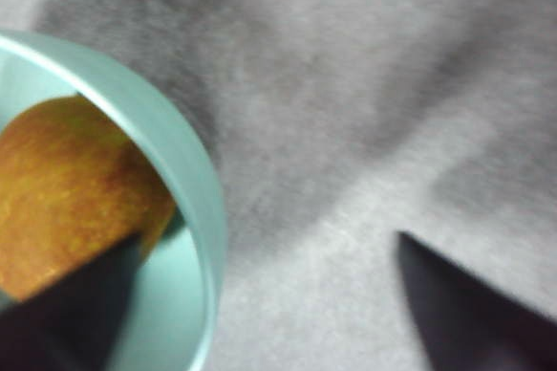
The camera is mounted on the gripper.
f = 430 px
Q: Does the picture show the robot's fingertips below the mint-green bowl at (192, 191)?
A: yes
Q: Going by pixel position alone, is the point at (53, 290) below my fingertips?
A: yes
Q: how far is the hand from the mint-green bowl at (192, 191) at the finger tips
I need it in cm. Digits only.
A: 3.7
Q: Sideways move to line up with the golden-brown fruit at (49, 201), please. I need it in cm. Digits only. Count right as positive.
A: -5.4
